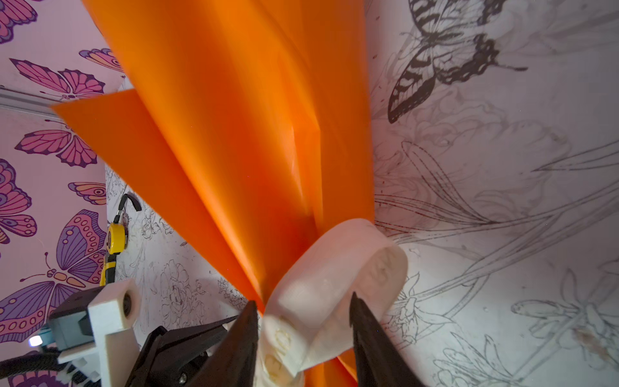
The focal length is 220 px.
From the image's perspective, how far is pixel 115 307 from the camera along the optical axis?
0.559 feet

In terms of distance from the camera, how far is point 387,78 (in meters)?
0.15

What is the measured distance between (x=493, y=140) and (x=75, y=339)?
0.31 meters

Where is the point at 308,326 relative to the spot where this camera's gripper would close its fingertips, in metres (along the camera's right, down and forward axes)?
(0.003, 0.003, -0.004)

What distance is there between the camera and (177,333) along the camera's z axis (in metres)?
0.21

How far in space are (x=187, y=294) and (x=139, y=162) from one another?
272 millimetres

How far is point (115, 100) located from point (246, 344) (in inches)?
4.25

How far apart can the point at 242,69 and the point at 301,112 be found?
0.03m

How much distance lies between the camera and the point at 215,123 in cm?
9.6

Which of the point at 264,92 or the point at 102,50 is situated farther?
the point at 102,50

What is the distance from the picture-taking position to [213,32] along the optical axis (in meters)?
0.09

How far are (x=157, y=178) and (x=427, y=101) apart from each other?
154 mm

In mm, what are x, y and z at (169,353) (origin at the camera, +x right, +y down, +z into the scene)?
(-121, 139, 196)

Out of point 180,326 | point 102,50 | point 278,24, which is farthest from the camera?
point 102,50

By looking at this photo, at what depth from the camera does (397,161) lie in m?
0.14

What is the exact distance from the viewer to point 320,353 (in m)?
0.09

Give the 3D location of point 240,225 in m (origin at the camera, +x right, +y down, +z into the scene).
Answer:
(-0.029, 0.016, 0.100)

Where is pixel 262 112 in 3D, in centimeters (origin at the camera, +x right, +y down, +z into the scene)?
(-1.9, -3.3, 10.2)

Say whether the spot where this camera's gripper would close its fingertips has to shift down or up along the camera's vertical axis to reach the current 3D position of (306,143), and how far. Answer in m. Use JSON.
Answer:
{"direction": "up", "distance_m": 0.071}

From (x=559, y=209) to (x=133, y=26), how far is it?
0.20 metres

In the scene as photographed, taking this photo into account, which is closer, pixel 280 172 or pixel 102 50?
pixel 280 172

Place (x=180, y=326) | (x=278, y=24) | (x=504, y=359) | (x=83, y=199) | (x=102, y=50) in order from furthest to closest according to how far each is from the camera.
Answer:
(x=83, y=199) > (x=102, y=50) > (x=180, y=326) > (x=504, y=359) > (x=278, y=24)

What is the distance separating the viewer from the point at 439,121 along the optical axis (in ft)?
0.42

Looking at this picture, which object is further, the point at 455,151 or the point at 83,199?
the point at 83,199

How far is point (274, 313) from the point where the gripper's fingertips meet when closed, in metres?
0.01

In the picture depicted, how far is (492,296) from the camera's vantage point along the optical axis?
0.11 meters

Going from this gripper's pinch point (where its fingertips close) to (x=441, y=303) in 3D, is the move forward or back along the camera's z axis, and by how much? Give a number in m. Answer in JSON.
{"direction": "forward", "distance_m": 0.033}
